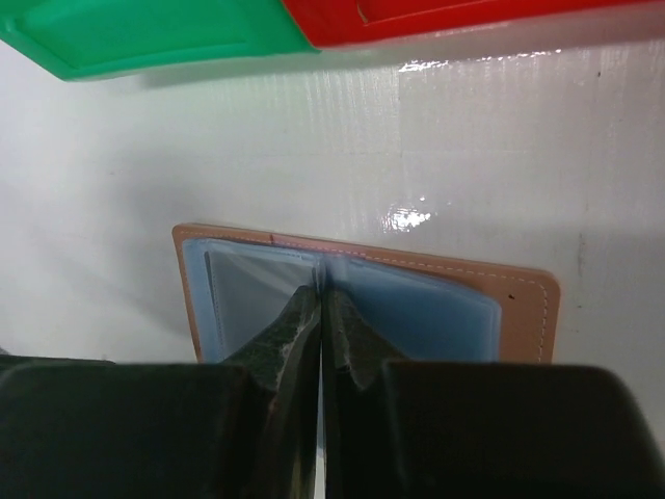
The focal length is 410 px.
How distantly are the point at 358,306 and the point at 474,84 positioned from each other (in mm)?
77

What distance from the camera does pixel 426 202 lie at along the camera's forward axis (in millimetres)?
124

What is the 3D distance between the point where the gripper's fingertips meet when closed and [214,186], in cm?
6.6

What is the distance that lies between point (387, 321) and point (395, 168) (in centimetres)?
5.1

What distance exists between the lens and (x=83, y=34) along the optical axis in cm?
12.7

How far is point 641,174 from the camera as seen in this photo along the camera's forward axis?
0.095 meters

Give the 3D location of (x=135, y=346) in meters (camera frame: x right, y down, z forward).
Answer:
(-0.121, 0.062, 0.252)

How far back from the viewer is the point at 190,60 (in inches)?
4.62

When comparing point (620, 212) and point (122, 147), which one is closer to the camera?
point (620, 212)

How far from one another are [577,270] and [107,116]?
205 mm

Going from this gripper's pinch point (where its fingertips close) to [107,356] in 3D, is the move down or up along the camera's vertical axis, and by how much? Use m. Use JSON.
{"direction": "down", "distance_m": 0.057}

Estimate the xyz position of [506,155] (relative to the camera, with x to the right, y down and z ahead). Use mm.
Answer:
(47, -24, 109)

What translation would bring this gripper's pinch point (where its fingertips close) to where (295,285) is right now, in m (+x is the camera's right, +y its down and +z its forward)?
(-0.011, -0.004, 0.009)

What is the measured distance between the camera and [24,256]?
30.6 centimetres

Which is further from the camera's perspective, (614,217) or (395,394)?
(614,217)

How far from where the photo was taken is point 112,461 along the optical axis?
0.029 metres

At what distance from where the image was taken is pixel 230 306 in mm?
183

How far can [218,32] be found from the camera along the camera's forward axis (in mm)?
102

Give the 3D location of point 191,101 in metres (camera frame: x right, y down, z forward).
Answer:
(-0.055, -0.058, 0.163)

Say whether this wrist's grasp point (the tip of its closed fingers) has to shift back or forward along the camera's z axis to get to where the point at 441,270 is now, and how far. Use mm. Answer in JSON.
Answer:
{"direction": "back", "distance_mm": 24}

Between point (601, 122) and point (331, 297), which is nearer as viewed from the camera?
point (601, 122)

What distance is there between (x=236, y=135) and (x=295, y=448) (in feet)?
0.409

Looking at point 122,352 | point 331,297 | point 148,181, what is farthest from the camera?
point 122,352

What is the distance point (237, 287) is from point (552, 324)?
0.120 meters

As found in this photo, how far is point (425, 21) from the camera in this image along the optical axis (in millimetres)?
78

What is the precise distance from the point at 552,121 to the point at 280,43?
7.0cm

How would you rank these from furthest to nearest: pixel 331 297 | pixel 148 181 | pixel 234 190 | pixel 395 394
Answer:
pixel 148 181 > pixel 234 190 > pixel 331 297 > pixel 395 394
